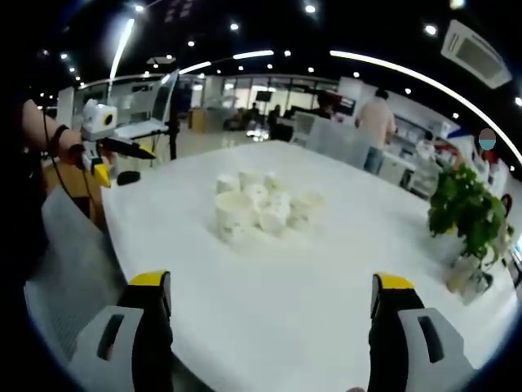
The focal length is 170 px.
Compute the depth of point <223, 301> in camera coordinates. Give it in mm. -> 222 mm
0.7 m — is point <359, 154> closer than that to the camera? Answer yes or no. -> no
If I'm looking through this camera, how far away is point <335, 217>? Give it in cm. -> 47.6 cm
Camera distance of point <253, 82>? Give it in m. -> 5.015 m
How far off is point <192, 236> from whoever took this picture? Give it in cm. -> 33.0 cm
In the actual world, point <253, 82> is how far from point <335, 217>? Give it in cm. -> 616.3 cm
